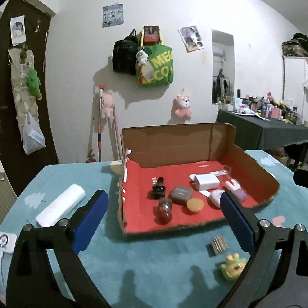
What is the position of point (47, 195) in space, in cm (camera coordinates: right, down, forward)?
(-32.5, 12.5, 34.2)

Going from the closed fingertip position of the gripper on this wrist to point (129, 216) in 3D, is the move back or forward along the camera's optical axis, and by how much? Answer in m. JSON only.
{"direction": "forward", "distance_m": 0.139}

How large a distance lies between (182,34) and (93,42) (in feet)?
2.84

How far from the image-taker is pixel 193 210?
282 mm

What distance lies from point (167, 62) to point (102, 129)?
2.841 ft

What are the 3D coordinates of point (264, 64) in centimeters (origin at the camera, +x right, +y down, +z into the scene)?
(143.6, -118.4, 122.2)

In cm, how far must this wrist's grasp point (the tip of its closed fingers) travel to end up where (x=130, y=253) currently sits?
17.5

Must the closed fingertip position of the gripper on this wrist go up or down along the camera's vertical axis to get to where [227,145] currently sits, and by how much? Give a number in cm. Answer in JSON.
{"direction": "up", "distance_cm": 6.1}

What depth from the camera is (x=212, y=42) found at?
3.642 feet

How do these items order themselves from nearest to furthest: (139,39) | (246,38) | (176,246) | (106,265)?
(106,265) < (176,246) < (139,39) < (246,38)

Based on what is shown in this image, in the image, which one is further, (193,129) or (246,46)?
(246,46)

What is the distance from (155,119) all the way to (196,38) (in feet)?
3.21

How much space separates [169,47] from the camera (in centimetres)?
103.1

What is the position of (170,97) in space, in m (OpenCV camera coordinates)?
(0.157, -0.552, 1.337)

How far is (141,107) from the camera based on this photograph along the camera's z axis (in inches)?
53.15

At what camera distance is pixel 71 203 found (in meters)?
0.30

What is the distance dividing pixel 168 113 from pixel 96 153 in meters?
0.87

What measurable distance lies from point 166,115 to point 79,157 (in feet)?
3.45

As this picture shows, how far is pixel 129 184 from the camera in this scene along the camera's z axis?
0.35 m

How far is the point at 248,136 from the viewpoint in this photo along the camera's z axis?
101.0 cm

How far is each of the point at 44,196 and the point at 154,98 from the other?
123.3 centimetres

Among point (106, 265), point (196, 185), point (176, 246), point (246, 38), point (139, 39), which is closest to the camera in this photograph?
point (106, 265)

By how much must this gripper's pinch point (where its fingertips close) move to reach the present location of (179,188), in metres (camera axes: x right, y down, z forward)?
(0.052, 0.051, 0.212)

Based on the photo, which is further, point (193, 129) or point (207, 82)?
point (207, 82)

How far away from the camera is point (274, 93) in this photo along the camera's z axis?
4.619 feet

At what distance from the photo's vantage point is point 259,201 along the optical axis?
28.9cm
